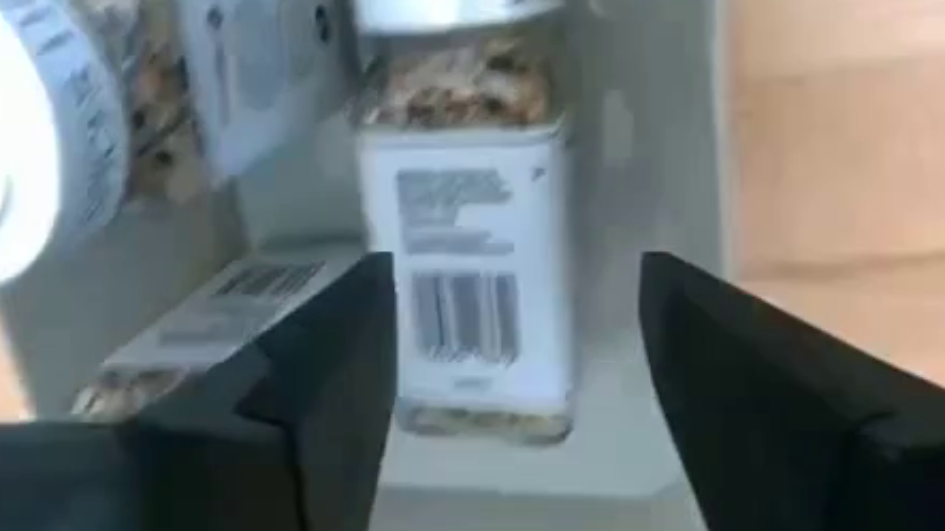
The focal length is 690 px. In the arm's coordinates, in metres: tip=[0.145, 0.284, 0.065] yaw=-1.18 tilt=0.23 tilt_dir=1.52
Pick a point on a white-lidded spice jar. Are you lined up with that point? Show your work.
White-lidded spice jar: pixel (461, 111)
Going straight down, the gripper lands at: (531, 241)
Error right in the picture ≈ -0.014 m
Error up in the picture ≈ 0.024 m
Picture right, in the arm's axes = (cos(yaw), sin(yaw)) = (cos(-1.18), sin(-1.18)) = (0.381, -0.925)
Picture up, in the arm's axes = (-sin(yaw), cos(yaw)) = (0.925, 0.381)
Move = error right · picture right + error up · picture up = -0.014 · (0.381, -0.925) + 0.024 · (0.925, 0.381) = (0.017, 0.022) m
New position = tip + move = (0.145, 0.284) + (0.017, 0.022) = (0.162, 0.306) m
Distance to move = √(0.017² + 0.022²) = 0.028 m
Lined up (within 0.02 m)? 0.028 ≥ 0.02, so no
